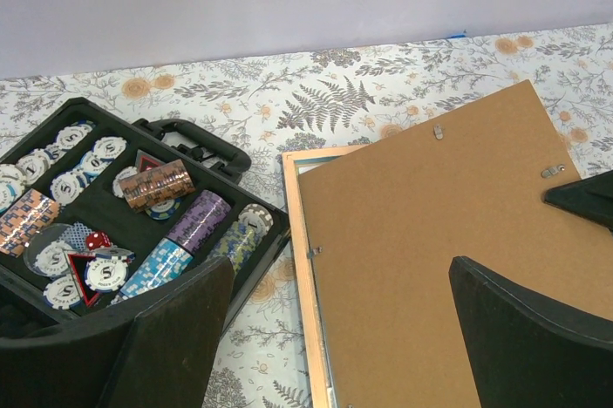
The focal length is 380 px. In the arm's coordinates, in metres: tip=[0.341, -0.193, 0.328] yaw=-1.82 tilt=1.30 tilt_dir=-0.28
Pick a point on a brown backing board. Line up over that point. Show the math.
Brown backing board: at (425, 200)
Spot straight below the gripper: (318, 340)
Error right in the image ≈ 0.111 m
Error up in the image ≈ 0.145 m
Image right, in the arm's axes = (cos(yaw), sin(yaw)) = (cos(-1.82), sin(-1.82)) = (-0.247, -0.969)
Image up, in the arm's axes = (-sin(yaw), cos(yaw)) = (0.969, -0.247)
Move = error right * image right + error up * image up = 0.111 * (-0.247, -0.969) + 0.145 * (0.969, -0.247) = (0.113, -0.143) m
Goal = tip + move = (0.341, -0.193) + (0.113, -0.143) = (0.454, -0.336) m
Distance to move = sqrt(0.113^2 + (-0.143)^2) = 0.182 m
Lined up already (within 0.02 m)? 0.182 >= 0.02, so no
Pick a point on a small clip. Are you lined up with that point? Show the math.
Small clip: at (555, 169)
Spot straight below the gripper: (318, 340)
Error right in the image ≈ 0.228 m
Error up in the image ≈ 0.152 m
Image right, in the arm's axes = (cos(yaw), sin(yaw)) = (cos(-1.82), sin(-1.82)) = (-0.247, -0.969)
Image up, in the arm's axes = (-sin(yaw), cos(yaw)) = (0.969, -0.247)
Move = error right * image right + error up * image up = 0.228 * (-0.247, -0.969) + 0.152 * (0.969, -0.247) = (0.091, -0.258) m
Goal = tip + move = (0.341, -0.193) + (0.091, -0.258) = (0.432, -0.451) m
Distance to move = sqrt(0.091^2 + (-0.258)^2) = 0.274 m
Lined up (within 0.02 m)? 0.274 >= 0.02, so no
